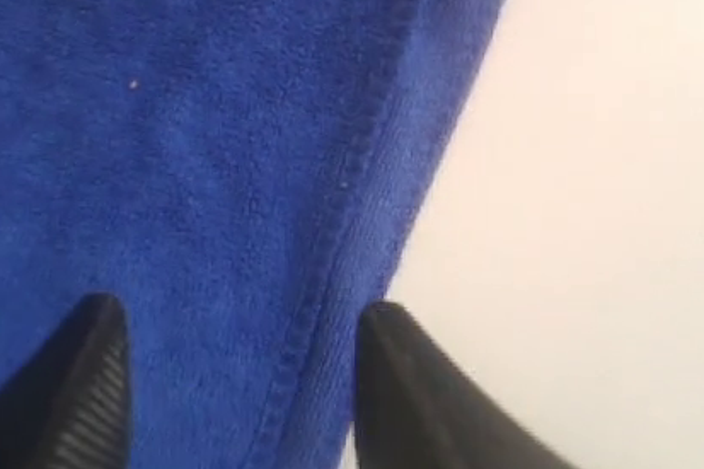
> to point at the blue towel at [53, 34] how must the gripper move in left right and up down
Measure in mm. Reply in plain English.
Needs 44 millimetres left and 23 millimetres up to point at the blue towel.
